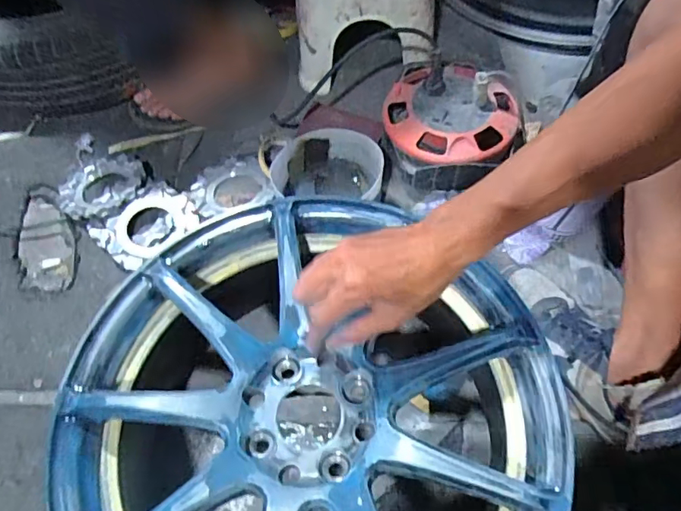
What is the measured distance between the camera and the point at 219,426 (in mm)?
447

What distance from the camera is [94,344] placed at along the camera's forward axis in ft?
1.584

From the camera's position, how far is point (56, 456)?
0.433 meters

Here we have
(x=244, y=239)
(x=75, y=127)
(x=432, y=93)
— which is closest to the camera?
(x=244, y=239)

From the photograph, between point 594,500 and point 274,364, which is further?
point 594,500

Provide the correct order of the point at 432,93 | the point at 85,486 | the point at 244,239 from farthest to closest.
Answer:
the point at 432,93, the point at 244,239, the point at 85,486

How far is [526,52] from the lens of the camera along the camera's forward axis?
95.8 cm

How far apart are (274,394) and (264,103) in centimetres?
64.9

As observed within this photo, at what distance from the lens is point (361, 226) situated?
55.3 centimetres

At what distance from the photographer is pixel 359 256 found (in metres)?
0.414

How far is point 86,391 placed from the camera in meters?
0.463

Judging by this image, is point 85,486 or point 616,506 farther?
point 616,506

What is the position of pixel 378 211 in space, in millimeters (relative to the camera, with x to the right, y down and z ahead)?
(39, -47, 539)

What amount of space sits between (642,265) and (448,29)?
65.2 cm

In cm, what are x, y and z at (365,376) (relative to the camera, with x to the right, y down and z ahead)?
(2.4, 11.5, 48.9)

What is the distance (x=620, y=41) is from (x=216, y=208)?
1.994 feet

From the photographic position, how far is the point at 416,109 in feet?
2.548

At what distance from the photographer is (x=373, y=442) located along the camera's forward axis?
1.450ft

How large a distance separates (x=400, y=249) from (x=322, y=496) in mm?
213

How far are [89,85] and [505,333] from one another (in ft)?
2.509

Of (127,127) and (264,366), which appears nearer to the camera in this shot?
(264,366)

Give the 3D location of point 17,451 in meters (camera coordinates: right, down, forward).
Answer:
(-0.392, 0.237, 0.624)

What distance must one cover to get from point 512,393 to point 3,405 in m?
0.619
